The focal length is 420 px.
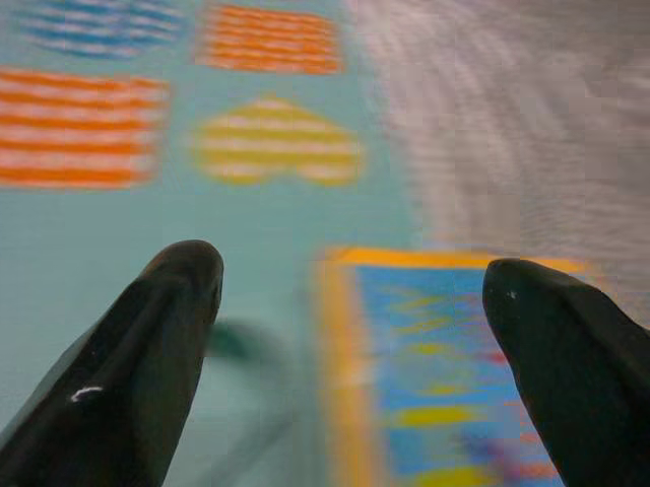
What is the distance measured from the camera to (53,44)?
1.102ft

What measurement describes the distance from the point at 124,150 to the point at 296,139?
0.12 metres

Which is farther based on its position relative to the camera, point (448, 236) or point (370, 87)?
point (370, 87)

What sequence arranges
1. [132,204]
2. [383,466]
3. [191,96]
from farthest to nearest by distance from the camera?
[191,96], [132,204], [383,466]

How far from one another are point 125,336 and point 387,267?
190mm

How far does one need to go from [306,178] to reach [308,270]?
0.09 metres

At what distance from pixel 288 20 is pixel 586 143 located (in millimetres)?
333

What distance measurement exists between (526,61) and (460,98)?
165 mm

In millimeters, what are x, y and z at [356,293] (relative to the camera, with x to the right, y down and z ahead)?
(15, 27, 223)

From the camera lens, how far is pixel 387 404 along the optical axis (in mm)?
188

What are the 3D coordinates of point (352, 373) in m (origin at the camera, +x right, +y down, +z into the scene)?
(0.011, 0.061, 0.194)

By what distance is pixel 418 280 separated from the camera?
0.778ft

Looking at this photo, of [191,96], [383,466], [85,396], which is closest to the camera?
[85,396]

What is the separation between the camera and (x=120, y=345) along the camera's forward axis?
0.06 metres

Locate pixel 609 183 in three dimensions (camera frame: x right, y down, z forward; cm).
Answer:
(25.1, -5.5, 36.9)

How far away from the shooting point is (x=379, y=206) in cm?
28.6

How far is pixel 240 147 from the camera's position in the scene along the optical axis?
297 mm

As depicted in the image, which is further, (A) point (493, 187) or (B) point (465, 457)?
(A) point (493, 187)

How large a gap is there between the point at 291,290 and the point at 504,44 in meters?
0.48

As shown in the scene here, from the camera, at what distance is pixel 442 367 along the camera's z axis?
0.20m

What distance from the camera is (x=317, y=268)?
23.3 centimetres

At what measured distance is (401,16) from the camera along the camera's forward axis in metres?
0.52

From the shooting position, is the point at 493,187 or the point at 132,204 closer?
the point at 132,204
